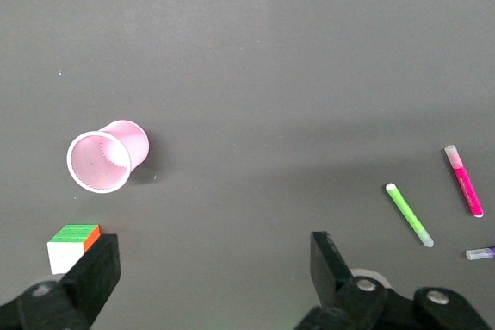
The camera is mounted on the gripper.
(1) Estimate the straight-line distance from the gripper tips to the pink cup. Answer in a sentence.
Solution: The straight-line distance between the gripper tips and the pink cup is 416 millimeters.
